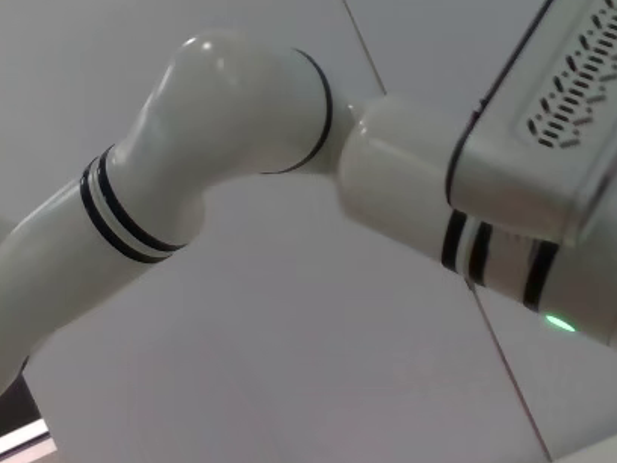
Please report how much more distance separates the camera from pixel (133, 366) than from pixel (212, 144).
A: 0.464 metres B: 0.658 metres C: 1.324 metres D: 0.933 metres
Answer: A
